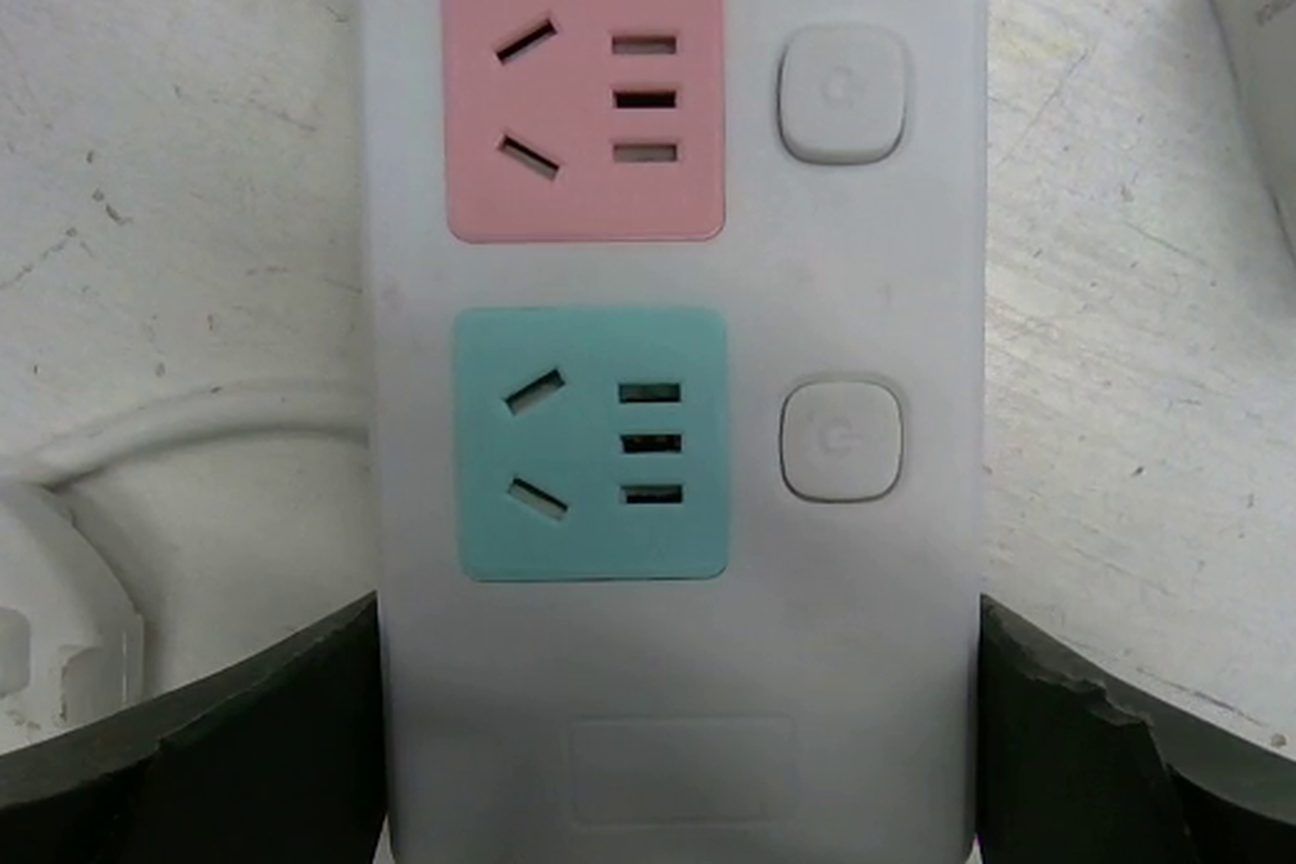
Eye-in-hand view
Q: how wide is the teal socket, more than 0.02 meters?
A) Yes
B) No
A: A) Yes
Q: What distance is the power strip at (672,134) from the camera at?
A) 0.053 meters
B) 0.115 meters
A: B) 0.115 meters
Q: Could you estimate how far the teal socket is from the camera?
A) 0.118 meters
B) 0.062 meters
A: A) 0.118 meters
